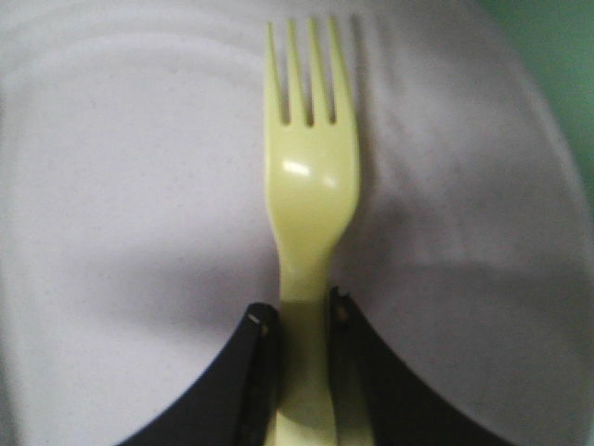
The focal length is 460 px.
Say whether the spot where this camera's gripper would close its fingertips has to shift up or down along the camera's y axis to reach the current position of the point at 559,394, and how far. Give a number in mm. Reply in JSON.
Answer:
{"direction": "down", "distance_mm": 18}

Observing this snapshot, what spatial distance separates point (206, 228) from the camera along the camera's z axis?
0.419 feet

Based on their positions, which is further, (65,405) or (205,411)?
(65,405)

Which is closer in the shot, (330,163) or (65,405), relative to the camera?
(330,163)

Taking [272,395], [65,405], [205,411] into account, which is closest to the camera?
[205,411]

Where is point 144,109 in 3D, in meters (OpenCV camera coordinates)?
(-0.040, -0.028, 0.124)

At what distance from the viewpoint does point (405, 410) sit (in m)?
0.068

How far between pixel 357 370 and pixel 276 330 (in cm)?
3.3

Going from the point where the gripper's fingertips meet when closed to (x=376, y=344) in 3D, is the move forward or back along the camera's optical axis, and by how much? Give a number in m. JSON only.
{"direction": "back", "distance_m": 0.027}

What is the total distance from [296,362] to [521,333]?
0.062 metres

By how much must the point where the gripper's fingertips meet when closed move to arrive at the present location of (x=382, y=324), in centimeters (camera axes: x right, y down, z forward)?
(2.2, 0.0, 1.2)

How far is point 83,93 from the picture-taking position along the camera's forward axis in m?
0.125

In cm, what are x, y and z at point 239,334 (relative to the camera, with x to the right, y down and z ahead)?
(-1.1, 2.5, 9.5)

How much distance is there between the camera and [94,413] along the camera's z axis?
14.1 cm

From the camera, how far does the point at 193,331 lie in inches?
5.26

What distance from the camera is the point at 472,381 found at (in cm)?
12.6

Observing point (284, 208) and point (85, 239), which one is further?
point (85, 239)

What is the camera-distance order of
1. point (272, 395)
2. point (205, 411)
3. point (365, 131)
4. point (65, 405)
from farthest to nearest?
point (65, 405) → point (365, 131) → point (272, 395) → point (205, 411)

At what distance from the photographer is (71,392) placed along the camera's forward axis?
14.0cm

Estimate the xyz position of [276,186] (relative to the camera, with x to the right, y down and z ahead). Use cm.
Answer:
(-0.4, -0.6, 11.0)

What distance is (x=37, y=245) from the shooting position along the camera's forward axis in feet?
0.437

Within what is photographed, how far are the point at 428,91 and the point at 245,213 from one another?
0.057 meters

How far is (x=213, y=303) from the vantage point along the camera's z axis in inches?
5.19

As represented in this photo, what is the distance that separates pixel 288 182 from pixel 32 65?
77 millimetres

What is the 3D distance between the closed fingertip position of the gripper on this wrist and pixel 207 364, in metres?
0.036

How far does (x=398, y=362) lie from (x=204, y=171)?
0.234ft

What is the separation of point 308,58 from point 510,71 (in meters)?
0.049
